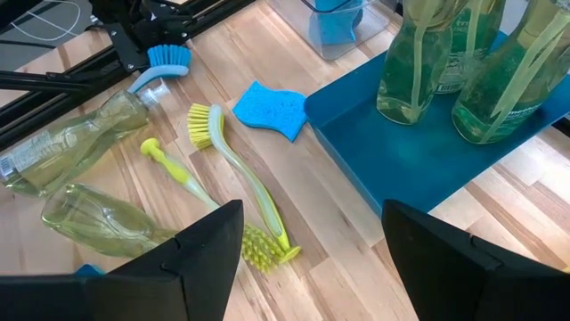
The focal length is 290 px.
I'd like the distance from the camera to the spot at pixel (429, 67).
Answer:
I'd say 12 in.
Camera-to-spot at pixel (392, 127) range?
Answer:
The camera is 15 in from the spot at pixel (392, 127).
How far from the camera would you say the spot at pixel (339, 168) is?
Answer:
Depth: 15 in.
